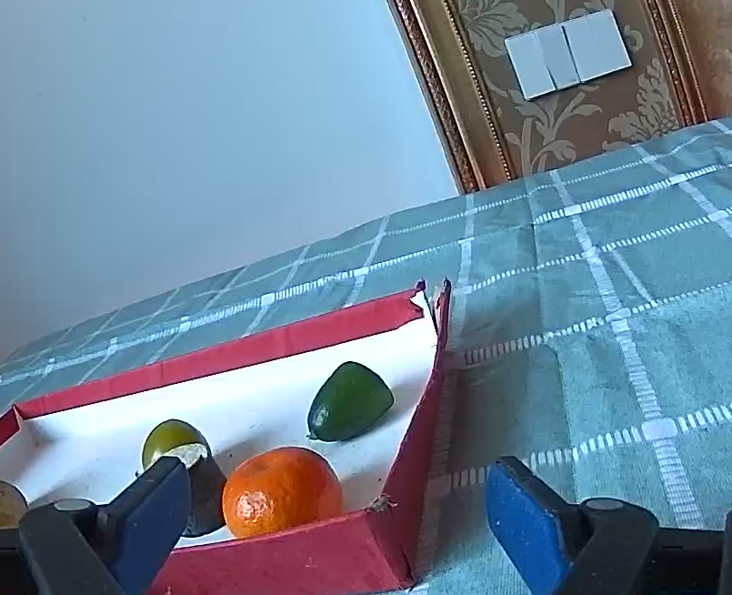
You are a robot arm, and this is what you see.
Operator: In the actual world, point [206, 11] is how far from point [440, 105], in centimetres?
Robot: The straight-line distance between point [206, 11] and point [440, 105] is 35.3cm.
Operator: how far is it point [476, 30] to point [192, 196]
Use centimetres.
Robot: Point [476, 30] and point [192, 196] sit about 46.2cm from each other.
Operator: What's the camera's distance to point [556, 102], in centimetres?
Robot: In this image, the depth of point [556, 102] is roughly 89.3cm.
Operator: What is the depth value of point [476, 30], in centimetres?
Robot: The depth of point [476, 30] is 86.0cm.
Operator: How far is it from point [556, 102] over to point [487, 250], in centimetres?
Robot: Point [556, 102] and point [487, 250] are 48.7cm apart.
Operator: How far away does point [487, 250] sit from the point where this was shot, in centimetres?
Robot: The distance from the camera to point [487, 250] is 50.3cm.
